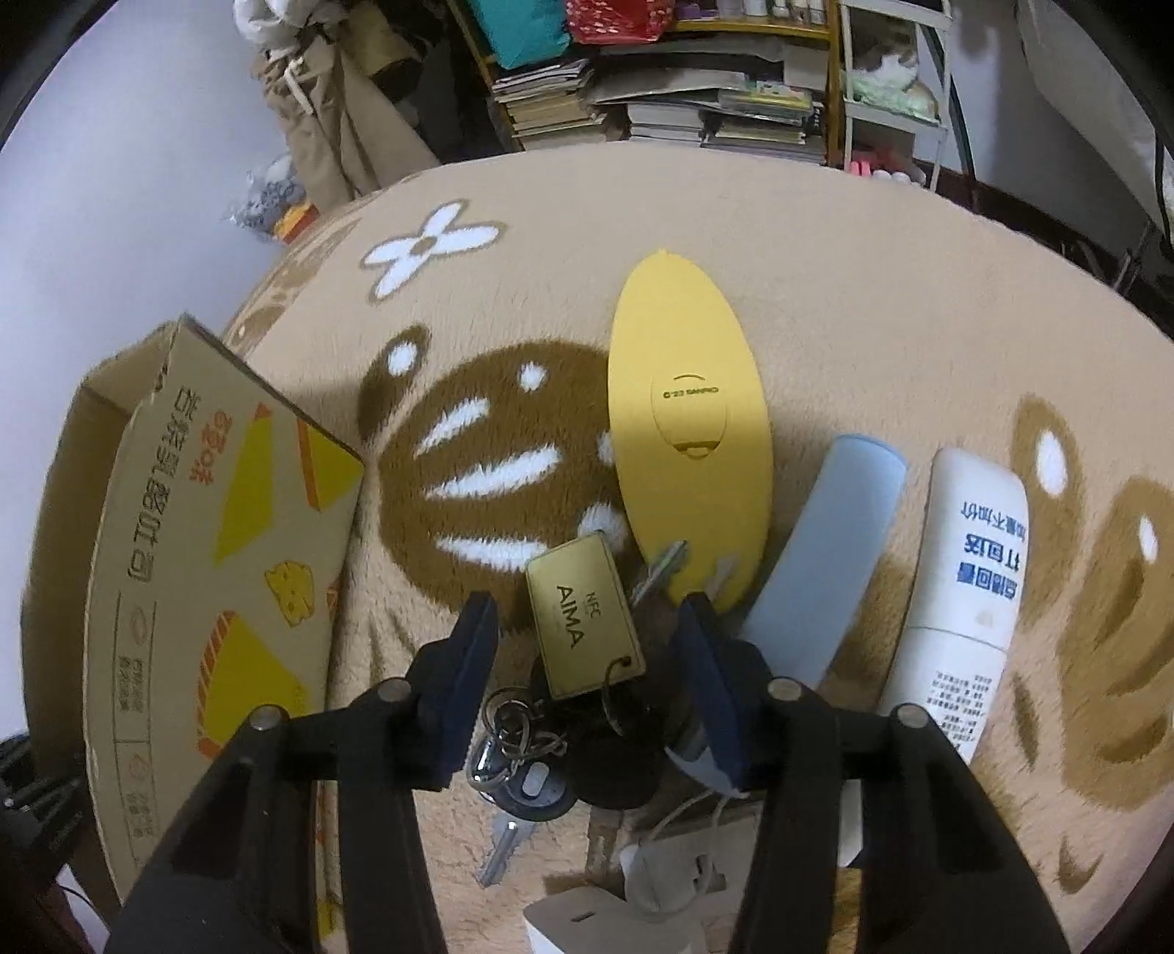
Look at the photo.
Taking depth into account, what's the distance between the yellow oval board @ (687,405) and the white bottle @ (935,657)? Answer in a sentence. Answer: The vector from the yellow oval board @ (687,405) to the white bottle @ (935,657) has a length of 11.7 cm.
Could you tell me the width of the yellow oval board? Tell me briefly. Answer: In reality, the yellow oval board is 5.5 cm wide.
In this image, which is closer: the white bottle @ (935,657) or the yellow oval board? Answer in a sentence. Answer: The nearer to the camera, of the white bottle @ (935,657) and the yellow oval board, is the white bottle.
